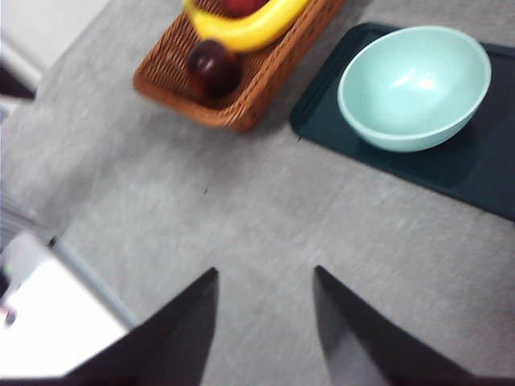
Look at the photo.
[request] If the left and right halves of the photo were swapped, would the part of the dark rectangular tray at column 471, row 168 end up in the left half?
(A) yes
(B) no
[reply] A
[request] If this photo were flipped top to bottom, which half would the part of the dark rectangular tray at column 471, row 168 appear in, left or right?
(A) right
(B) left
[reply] A
